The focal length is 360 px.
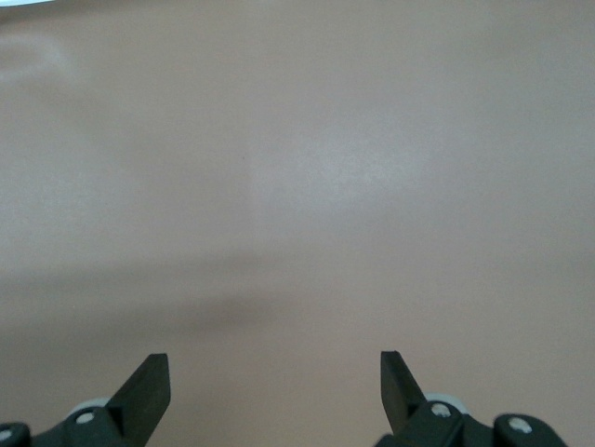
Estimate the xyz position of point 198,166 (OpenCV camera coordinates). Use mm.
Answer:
(-172, -100, 611)

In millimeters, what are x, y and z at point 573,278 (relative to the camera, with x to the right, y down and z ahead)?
(490, 97, 638)

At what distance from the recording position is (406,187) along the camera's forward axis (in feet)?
2.04

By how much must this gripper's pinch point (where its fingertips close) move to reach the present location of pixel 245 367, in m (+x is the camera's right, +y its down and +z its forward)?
(-0.084, 0.192, 0.470)

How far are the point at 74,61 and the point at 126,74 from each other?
0.09 metres

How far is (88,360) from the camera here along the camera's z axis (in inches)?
24.63

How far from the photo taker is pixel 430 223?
0.63 meters

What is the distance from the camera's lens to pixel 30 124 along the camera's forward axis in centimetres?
60.0

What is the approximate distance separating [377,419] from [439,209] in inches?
15.42

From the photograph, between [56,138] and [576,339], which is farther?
[576,339]

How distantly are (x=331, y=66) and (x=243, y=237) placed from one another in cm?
32.7

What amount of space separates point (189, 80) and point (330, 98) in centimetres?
24.0

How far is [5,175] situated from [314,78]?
54.9 centimetres

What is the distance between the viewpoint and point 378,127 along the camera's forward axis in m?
0.62

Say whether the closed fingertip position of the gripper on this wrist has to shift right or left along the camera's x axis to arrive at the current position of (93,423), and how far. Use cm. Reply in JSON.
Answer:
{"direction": "left", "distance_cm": 4.8}

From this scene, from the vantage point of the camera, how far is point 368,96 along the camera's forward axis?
2.007 ft

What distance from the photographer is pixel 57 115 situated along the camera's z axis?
0.60 meters

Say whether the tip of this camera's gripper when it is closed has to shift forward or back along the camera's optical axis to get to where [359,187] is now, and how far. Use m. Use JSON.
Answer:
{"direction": "forward", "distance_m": 0.457}

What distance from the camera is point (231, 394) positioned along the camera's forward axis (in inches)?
25.04

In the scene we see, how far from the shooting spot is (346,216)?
2.044 feet

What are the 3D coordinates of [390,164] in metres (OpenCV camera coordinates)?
(0.155, -0.104, 0.620)

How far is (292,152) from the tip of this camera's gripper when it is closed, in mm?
486

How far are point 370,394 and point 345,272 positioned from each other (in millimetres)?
227
